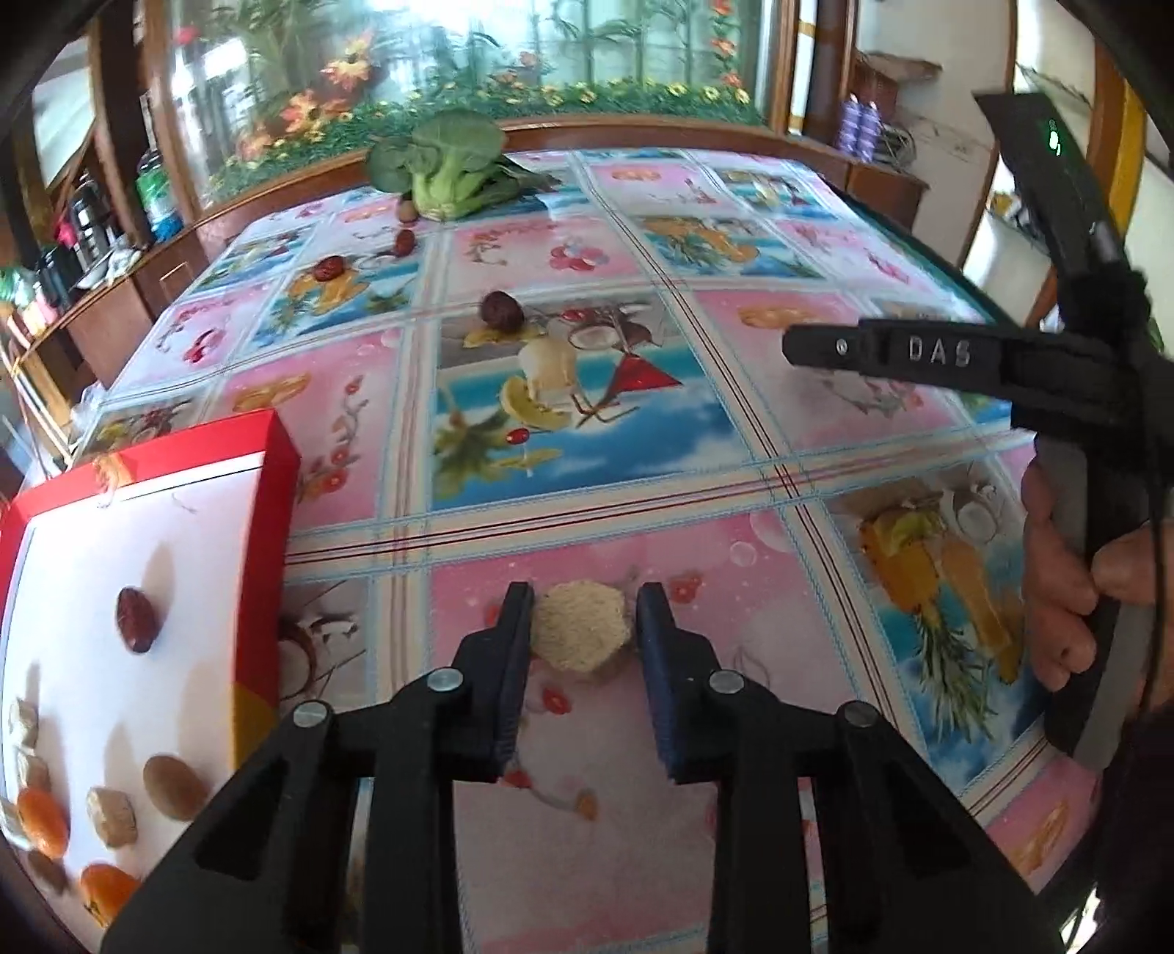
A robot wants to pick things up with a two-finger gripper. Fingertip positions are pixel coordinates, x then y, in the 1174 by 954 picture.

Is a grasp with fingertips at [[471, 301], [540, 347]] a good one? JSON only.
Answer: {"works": true}

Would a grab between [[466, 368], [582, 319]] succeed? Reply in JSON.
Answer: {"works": false, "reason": "misses"}

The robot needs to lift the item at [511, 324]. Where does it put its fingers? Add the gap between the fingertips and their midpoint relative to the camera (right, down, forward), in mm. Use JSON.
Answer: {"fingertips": [[472, 338], [531, 307]], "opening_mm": 38, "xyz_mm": [-41, -83, 219]}

